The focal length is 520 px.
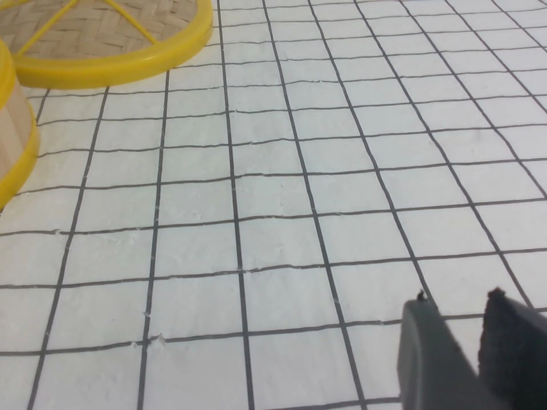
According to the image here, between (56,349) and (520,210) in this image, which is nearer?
(56,349)

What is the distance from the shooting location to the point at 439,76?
1.425 ft

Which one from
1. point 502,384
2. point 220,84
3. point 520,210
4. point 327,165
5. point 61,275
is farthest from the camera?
point 220,84

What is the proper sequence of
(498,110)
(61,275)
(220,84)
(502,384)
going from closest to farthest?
1. (502,384)
2. (61,275)
3. (498,110)
4. (220,84)

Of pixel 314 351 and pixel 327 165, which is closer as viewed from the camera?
pixel 314 351

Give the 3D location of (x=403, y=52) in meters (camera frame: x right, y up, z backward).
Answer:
(0.116, 0.137, -0.470)

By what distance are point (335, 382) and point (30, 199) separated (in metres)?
0.219

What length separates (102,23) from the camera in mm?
450

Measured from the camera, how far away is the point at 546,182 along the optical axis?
0.331 m

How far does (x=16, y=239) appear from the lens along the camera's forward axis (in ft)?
0.972

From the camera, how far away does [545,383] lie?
0.274ft

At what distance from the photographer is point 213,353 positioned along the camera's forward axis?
0.240m

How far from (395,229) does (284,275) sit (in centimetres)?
7.3

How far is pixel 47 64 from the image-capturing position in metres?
0.419

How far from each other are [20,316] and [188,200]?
0.115 meters

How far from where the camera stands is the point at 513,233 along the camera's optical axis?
0.980ft

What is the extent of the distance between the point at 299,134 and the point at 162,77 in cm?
14.3

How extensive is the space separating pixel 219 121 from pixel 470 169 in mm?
180

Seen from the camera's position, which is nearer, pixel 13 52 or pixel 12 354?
pixel 12 354

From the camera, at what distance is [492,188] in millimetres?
328

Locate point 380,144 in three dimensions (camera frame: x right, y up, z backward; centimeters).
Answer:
(7.5, 4.2, -36.4)

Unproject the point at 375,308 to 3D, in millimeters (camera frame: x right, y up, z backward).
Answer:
(51, -52, -259)
